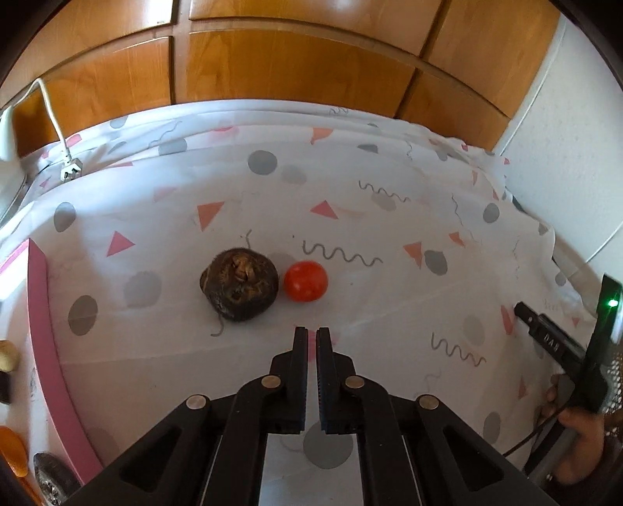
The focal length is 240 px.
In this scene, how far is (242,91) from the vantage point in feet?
0.878

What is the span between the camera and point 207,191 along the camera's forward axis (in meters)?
0.198

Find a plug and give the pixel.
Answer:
[72,171]

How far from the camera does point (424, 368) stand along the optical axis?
0.497 feet

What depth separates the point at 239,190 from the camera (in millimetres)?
207

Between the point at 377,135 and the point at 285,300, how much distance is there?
0.821 feet

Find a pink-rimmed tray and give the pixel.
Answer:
(42, 331)

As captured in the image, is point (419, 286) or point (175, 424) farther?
point (419, 286)

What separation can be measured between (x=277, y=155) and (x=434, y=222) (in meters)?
0.195

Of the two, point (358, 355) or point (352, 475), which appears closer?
point (352, 475)

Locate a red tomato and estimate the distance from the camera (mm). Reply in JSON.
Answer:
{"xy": [306, 286], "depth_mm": 148}

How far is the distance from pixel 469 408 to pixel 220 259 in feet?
0.709

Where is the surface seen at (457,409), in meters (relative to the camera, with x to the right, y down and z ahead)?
(0.113, 0.106, 0.135)

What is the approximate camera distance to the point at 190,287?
147mm

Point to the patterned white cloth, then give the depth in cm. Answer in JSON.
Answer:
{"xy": [389, 272], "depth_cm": 19.3}

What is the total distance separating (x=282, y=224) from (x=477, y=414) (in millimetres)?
232

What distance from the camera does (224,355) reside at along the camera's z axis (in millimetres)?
129

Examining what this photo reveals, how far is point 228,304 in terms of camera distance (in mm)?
131

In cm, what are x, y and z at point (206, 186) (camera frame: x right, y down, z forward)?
(-9.7, -8.0, 20.1)

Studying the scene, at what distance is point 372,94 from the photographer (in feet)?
1.045

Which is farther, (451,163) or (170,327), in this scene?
(451,163)
